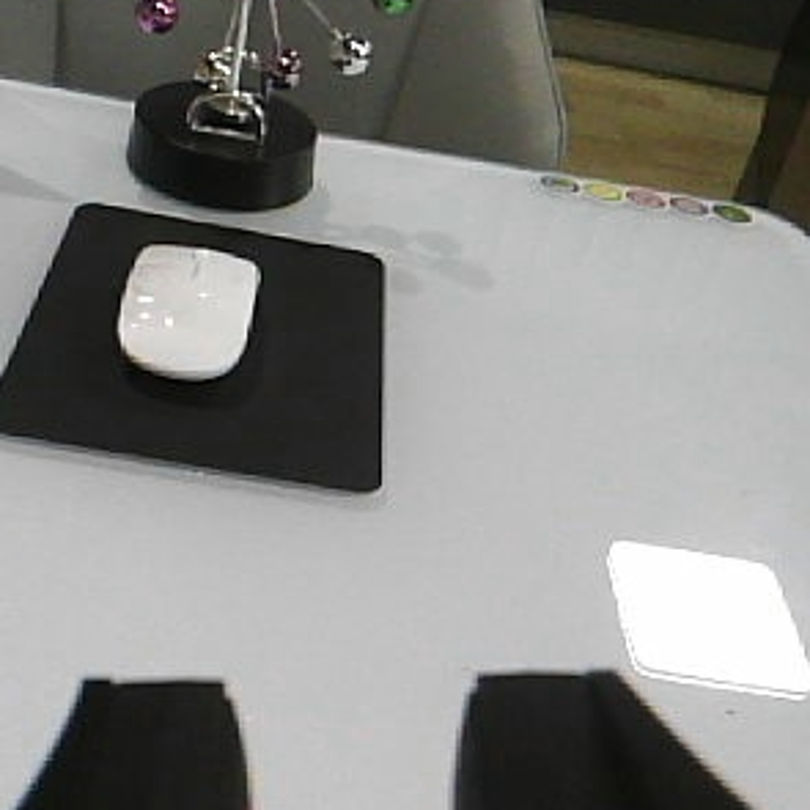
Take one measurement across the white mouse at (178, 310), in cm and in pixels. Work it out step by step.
Real size ≈ 5.7 cm
Edges: (121, 299), (248, 325)
Apparent size = sqrt((248 - 121)^2 + (325 - 299)^2) = 130 px
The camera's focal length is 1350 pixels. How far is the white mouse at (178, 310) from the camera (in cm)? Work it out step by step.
Distance from the camera = focal length * real size / apparent size = 1350 * 5.7 / 130 = 59.2 cm
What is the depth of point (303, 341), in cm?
63.8
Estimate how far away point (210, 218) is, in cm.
72.8
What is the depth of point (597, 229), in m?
0.802
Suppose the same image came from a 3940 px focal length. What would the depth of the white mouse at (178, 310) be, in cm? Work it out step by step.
Distance from the camera = focal length * real size / apparent size = 3940 * 5.7 / 130 = 172.8 cm
